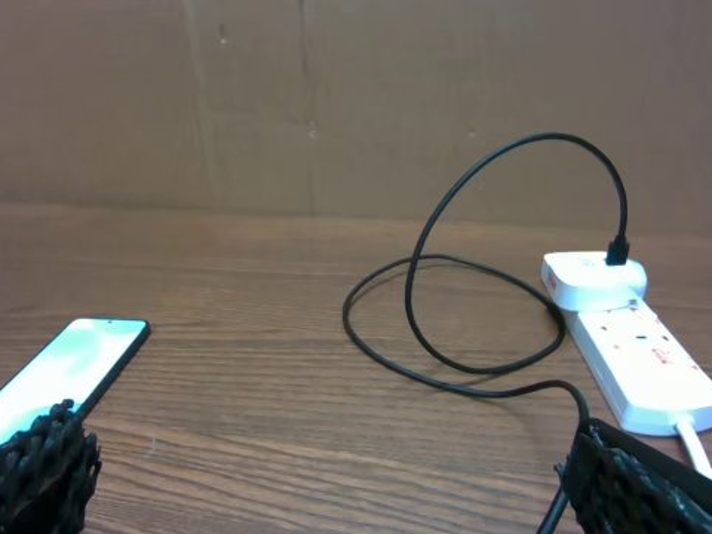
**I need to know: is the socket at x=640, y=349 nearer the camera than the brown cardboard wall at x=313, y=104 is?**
yes

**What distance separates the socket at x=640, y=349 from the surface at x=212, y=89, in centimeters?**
Straight line: 53cm.

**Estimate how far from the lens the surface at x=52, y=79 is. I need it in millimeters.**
Looks like 630mm.

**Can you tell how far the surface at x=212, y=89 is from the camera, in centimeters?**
It's about 59cm away.

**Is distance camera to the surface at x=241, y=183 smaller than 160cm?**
yes

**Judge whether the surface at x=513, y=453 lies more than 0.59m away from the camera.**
no

